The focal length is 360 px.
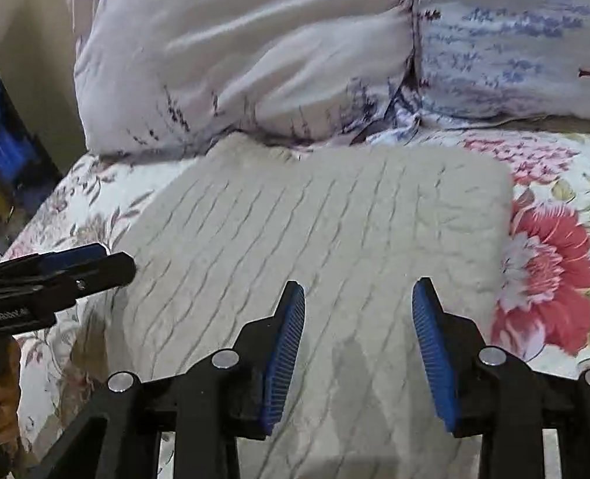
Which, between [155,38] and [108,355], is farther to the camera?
[155,38]

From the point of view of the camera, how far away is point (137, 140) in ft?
1.437

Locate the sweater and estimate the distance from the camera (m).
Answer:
[313, 228], 0.198 m

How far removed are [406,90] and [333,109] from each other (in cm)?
7.6

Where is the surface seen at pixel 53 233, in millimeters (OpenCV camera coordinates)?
(-360, 3, 444)

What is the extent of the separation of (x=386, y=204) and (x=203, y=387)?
0.147 m

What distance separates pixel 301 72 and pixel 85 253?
23.4cm

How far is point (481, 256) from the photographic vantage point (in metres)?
0.148

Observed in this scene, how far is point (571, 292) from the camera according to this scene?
155mm

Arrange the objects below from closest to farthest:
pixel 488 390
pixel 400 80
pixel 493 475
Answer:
pixel 493 475, pixel 488 390, pixel 400 80

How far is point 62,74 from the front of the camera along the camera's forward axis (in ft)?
2.356

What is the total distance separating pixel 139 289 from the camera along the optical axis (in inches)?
8.06

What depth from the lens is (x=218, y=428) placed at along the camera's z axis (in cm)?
6.4

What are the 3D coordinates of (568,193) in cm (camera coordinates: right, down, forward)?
(18.9, -2.8, 19.7)

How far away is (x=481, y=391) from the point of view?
6.8cm

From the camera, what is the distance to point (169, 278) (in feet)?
0.668

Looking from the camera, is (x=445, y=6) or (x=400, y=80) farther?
(x=400, y=80)

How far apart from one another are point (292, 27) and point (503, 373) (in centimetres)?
30.5
